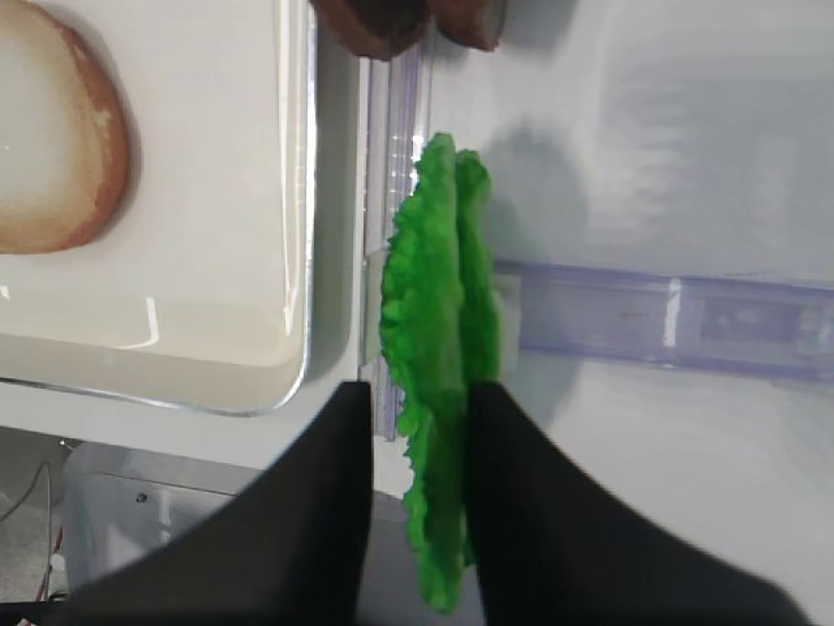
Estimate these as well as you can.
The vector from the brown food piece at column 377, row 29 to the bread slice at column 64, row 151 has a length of 14.3 cm.
